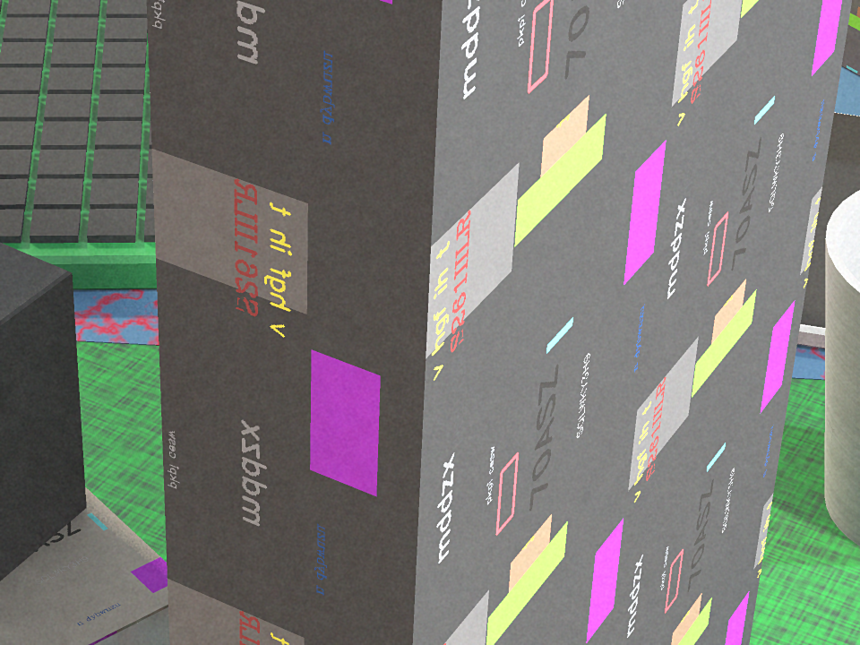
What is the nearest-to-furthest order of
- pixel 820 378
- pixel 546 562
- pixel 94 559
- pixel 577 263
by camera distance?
1. pixel 577 263
2. pixel 546 562
3. pixel 94 559
4. pixel 820 378

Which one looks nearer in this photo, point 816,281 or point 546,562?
point 546,562

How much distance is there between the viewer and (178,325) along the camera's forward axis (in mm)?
420

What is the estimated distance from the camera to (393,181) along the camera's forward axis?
0.378m

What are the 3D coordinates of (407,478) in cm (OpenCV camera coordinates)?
(-0.4, 2.7, 41.1)

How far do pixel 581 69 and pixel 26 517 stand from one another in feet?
0.920

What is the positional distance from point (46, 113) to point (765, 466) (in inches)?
13.80

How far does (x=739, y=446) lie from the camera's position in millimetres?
590

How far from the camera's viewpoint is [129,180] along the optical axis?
830 mm

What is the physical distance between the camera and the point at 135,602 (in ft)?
2.090

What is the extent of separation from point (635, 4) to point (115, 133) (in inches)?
17.83

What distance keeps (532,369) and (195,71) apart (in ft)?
0.302

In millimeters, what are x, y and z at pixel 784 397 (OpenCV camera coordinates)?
(91, 19, 613)

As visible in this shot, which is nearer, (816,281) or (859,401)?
(859,401)

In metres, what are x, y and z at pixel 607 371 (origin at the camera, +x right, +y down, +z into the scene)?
(0.036, 0.010, 0.480)

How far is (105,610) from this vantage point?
0.634 meters

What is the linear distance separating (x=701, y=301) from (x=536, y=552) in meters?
0.077

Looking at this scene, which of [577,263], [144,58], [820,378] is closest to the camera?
[577,263]

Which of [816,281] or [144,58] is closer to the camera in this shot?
[816,281]

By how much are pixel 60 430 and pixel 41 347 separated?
0.031m

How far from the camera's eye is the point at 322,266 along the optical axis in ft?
1.296

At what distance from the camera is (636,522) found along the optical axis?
532 millimetres

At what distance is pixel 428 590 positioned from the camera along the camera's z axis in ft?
1.411
